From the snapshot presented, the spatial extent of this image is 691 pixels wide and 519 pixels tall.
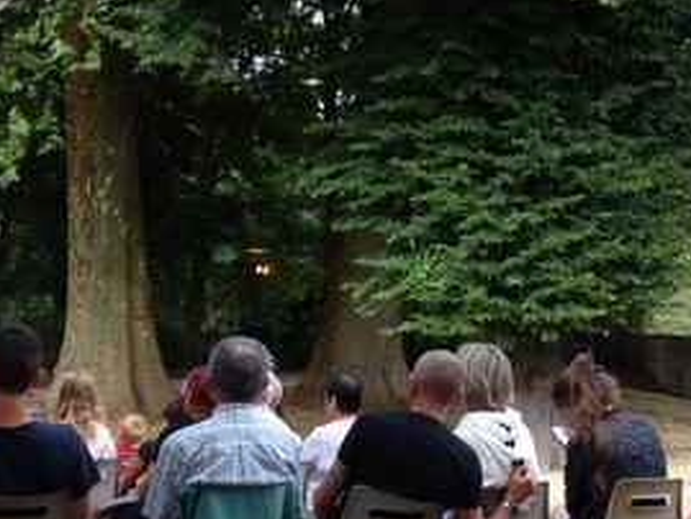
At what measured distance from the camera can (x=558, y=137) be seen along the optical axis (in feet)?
65.7

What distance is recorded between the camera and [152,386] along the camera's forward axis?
24213mm

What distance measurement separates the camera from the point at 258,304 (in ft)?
118

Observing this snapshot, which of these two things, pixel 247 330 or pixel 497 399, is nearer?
pixel 497 399

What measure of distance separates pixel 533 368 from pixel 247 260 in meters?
14.1

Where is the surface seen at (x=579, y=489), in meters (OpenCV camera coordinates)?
(1.05, 1.03, 8.63)

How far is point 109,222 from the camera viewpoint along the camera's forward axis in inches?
931

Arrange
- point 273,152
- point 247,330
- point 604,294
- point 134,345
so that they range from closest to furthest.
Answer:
1. point 604,294
2. point 134,345
3. point 273,152
4. point 247,330

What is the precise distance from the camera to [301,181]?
822 inches

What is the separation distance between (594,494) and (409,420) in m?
1.38

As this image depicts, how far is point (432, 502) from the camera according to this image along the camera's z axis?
757cm

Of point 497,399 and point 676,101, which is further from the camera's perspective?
point 676,101

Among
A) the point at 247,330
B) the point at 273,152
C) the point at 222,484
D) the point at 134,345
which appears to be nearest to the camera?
the point at 222,484

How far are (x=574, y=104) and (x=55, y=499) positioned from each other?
1389cm

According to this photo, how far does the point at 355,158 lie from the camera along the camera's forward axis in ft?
68.1

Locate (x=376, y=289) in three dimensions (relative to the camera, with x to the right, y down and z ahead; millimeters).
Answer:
(333, 319, 20870)

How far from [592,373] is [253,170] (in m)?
22.4

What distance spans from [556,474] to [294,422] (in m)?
5.07

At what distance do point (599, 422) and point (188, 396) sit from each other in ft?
6.09

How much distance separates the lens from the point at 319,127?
20794 mm

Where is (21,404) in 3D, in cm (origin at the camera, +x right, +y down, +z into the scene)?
(-122, 55, 729)

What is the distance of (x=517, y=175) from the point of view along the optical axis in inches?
787

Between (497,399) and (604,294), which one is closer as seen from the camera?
(497,399)
